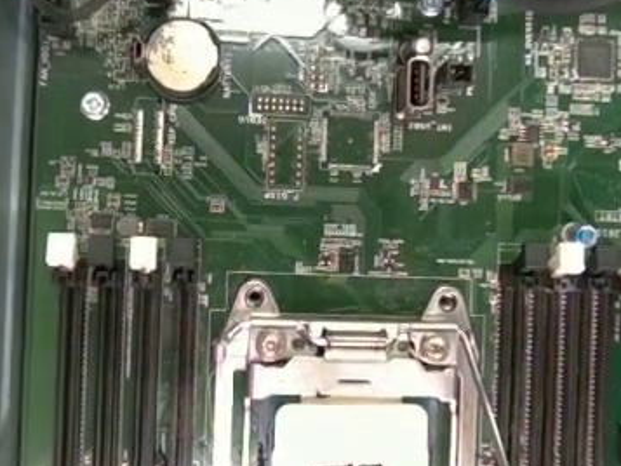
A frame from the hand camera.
**Question:** Let me know whether the cpu at x=348, y=439 is farther from the camera than 0.38 m. True or false?
**Answer:** False.

**Question:** What's the z-distance of the metal-framed socket at x=348, y=346 from the camera, in meters? A rough figure will do. Use a full sentence.
**Answer:** The picture puts the metal-framed socket at x=348, y=346 at a depth of 0.19 m.

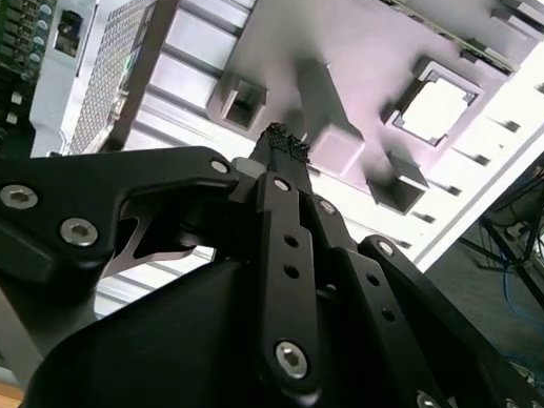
**Question:** Let me know whether the spot at pixel x=108, y=205 is farther from the camera than 0.2 m. True or false?
**Answer:** False.

**Question:** What's the z-distance of the spot at pixel x=152, y=81 from the camera, in meters? A rough figure will do. Use a full sentence.
**Answer:** The picture puts the spot at pixel x=152, y=81 at a depth of 0.36 m.

